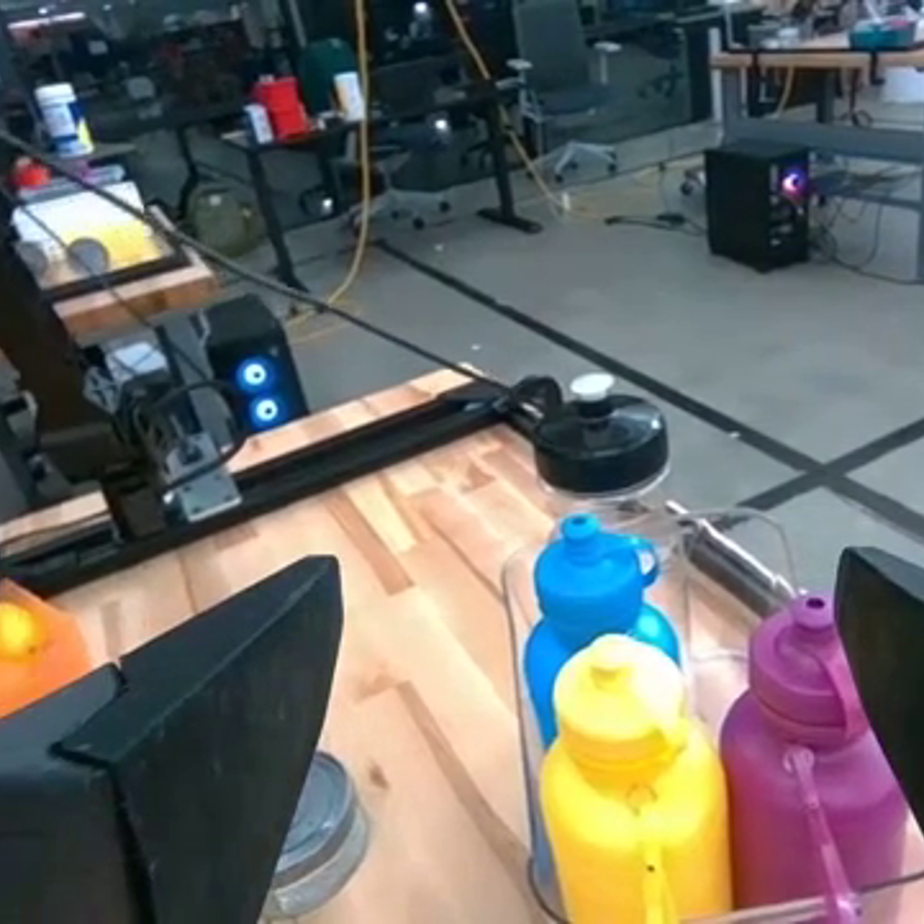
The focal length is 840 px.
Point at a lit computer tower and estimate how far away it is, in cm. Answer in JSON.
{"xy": [766, 193], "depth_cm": 336.3}
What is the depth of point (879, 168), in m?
3.32
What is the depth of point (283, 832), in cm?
9.0
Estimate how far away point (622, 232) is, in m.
4.45
